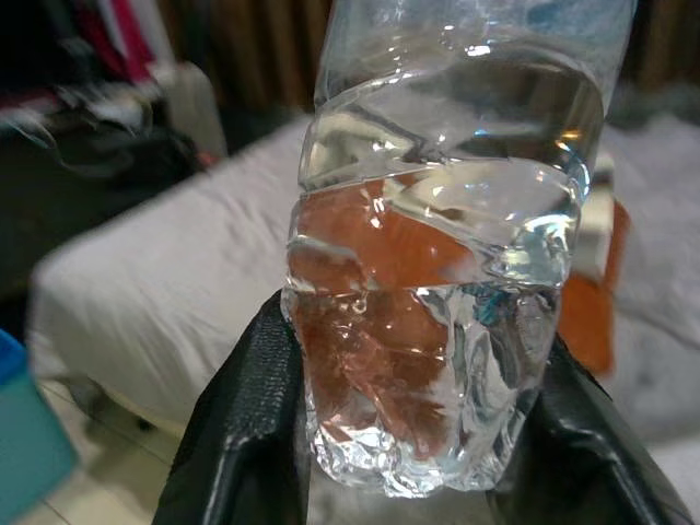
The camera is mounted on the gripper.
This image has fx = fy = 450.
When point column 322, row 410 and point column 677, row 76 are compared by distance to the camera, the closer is point column 322, row 410.
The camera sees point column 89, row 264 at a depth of 32.5 in.
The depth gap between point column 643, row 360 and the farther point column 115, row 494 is 18.4 in.
